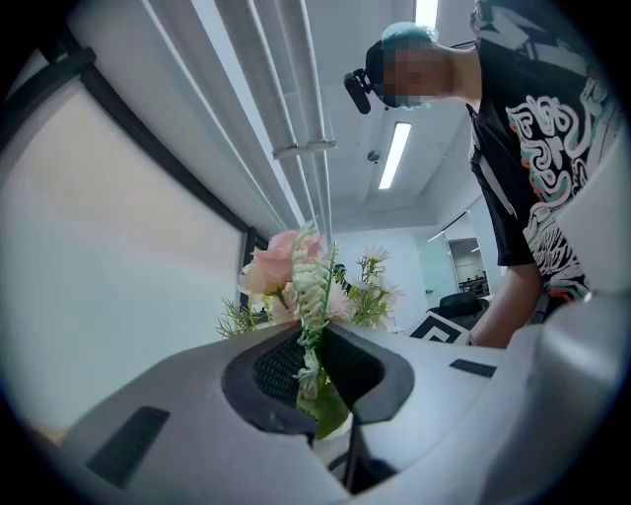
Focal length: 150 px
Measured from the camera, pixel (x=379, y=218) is 344 cm away.
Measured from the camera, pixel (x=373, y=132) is 188 cm away.
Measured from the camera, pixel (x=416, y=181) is 284 cm away.
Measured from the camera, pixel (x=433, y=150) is 199 cm away.
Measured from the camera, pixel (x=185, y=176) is 67 cm away.
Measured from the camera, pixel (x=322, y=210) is 162 cm away.
